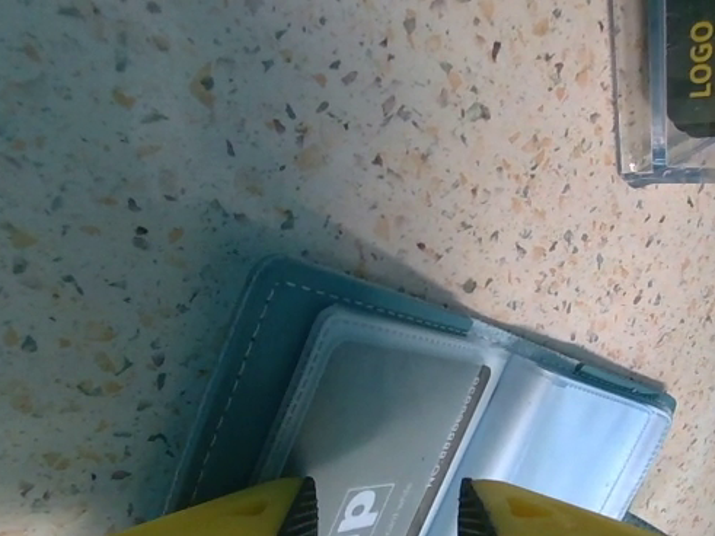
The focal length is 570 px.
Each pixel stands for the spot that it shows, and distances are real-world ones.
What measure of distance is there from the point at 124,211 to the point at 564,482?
130 mm

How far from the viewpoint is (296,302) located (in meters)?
0.100

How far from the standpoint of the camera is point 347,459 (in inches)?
4.39

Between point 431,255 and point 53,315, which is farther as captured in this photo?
point 431,255

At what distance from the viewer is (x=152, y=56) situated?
84 millimetres

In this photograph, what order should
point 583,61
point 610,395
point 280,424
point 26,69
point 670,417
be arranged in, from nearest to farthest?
point 26,69, point 280,424, point 583,61, point 610,395, point 670,417

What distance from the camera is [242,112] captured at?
0.092m

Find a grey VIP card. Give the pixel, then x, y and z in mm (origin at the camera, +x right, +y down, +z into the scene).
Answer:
[395, 417], at (8, 31, 116)

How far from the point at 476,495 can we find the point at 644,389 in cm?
11.3

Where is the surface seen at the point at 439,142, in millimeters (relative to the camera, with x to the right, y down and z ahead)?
(16, -24, 111)

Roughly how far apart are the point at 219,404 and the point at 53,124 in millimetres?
51

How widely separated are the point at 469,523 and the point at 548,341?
0.072 m

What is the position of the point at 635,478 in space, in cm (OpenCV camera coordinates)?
(8.6, 6.5, 16.7)

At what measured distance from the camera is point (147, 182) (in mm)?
89

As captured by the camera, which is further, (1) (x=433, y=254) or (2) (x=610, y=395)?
(2) (x=610, y=395)

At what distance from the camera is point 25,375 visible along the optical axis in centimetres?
8.8

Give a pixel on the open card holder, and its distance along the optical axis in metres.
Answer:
(238,372), 0.099 metres

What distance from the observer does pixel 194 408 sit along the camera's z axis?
102 mm

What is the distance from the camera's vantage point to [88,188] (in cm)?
8.5
